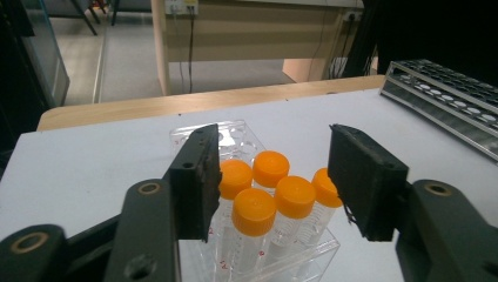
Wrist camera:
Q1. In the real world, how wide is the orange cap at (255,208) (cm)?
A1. 2.0 centimeters.

